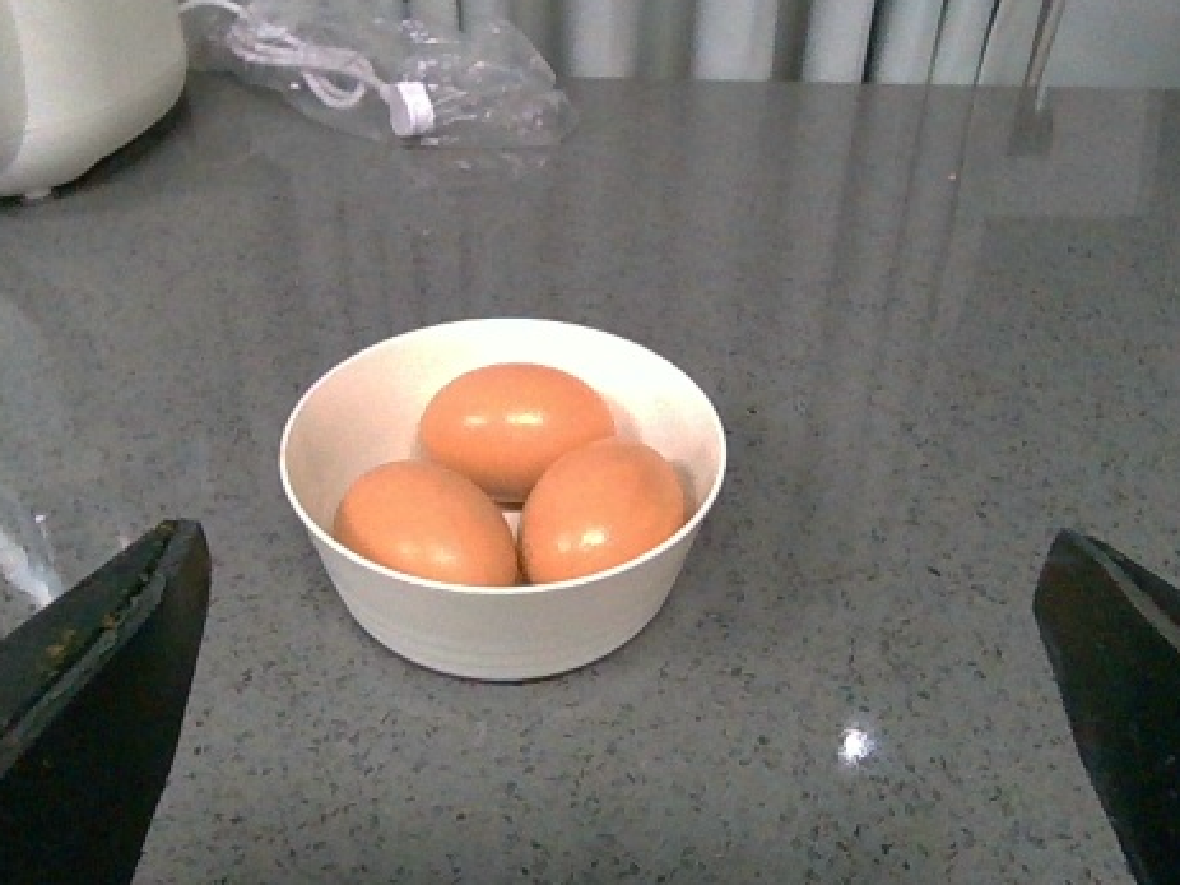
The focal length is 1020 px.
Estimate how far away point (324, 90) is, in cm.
63.2
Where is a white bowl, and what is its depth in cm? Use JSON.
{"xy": [355, 419], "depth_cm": 30.0}
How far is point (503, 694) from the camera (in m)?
0.260
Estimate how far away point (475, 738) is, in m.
0.249
